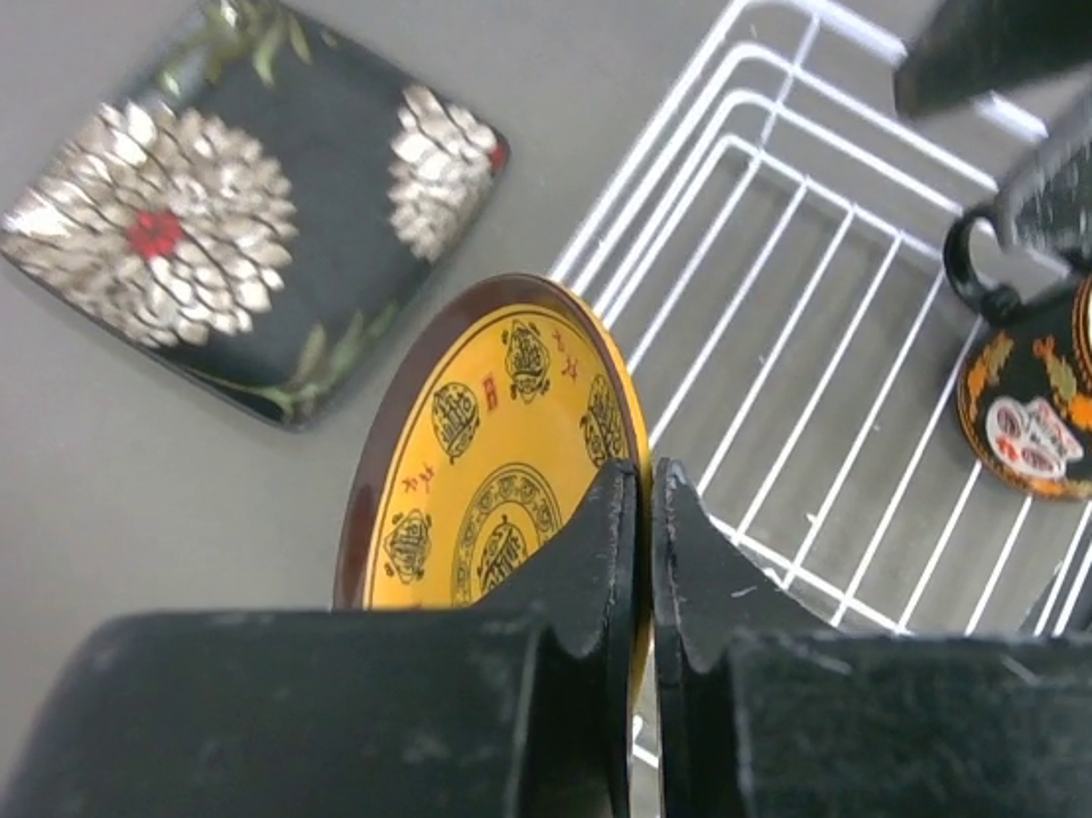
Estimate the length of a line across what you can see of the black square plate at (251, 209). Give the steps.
Actual size ≈ 19.4 cm
Opposite edges: (143, 348), (363, 48)
Size in pixels = sqrt((363 - 143)^2 + (348 - 48)^2) = 372 px
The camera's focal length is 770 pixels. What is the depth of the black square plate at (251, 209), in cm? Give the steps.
Depth = focal length * actual size / size in pixels = 770 * 19.4 / 372 = 40.2 cm
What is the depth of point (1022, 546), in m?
0.408
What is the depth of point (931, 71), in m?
0.159
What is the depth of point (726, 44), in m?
0.462
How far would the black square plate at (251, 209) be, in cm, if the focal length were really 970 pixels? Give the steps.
Depth = focal length * actual size / size in pixels = 970 * 19.4 / 372 = 50.6 cm
